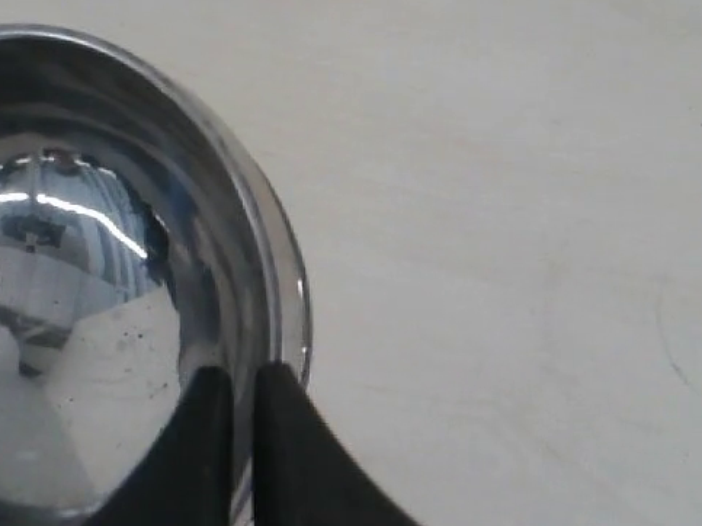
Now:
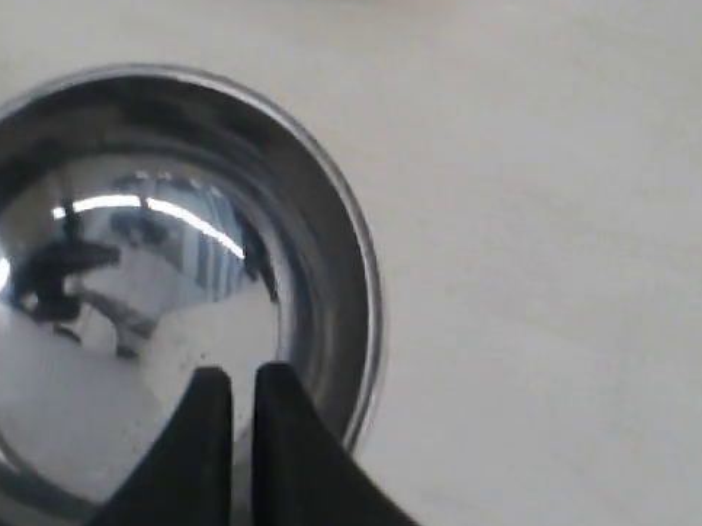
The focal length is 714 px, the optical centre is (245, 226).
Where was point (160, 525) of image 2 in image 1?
on the gripper
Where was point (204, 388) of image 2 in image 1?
on the gripper
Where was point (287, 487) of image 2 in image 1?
on the gripper
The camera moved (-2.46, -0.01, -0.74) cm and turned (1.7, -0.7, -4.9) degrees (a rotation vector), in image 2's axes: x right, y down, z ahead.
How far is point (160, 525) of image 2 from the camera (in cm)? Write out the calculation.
Same point in image 1: it moves with the camera, so can't triangulate
Estimated depth ≈ 7.2 cm
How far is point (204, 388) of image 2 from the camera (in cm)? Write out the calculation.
Same point in image 1: it moves with the camera, so can't triangulate
Estimated depth ≈ 10.4 cm
